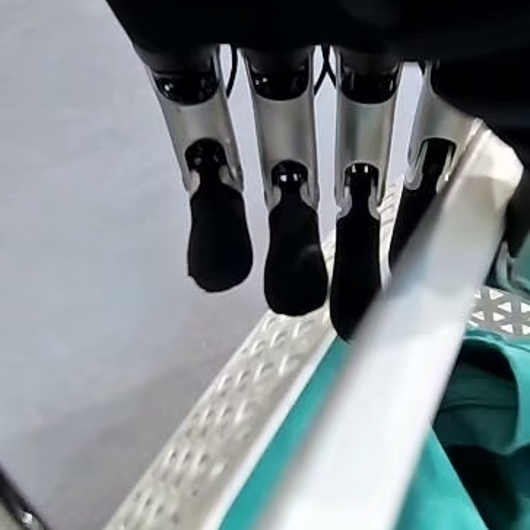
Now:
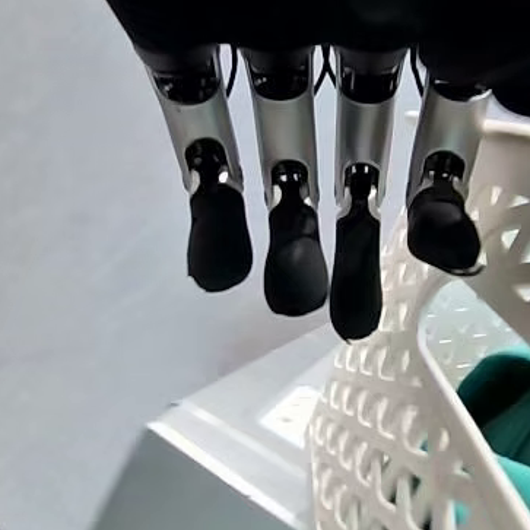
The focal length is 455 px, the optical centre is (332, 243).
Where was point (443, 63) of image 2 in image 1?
on the gripper
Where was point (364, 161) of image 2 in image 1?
on the gripper
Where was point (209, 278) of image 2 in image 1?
on the gripper
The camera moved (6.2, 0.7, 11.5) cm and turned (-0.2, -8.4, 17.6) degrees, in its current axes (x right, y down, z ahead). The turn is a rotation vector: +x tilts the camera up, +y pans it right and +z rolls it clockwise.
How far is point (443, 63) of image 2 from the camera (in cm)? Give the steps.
In image 1: it moves with the camera, so can't triangulate
Estimated depth ≈ 8.1 cm
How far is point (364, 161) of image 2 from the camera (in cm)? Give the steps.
In image 1: it moves with the camera, so can't triangulate
Estimated depth ≈ 13.3 cm
